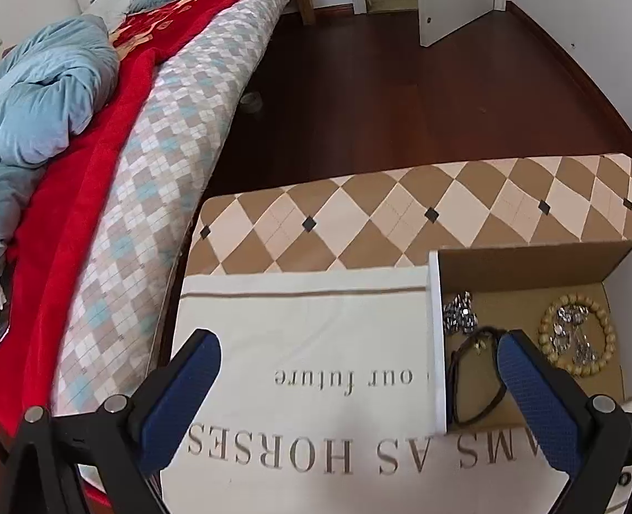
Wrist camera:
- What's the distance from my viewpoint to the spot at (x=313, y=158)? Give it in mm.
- ~1036 millimetres
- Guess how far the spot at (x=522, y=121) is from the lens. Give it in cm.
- ~93.6 centimetres
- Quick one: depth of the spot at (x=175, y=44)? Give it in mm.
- ~630 millimetres
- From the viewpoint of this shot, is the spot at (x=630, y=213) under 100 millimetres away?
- no
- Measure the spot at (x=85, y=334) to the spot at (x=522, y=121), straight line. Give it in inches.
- ~50.2 inches
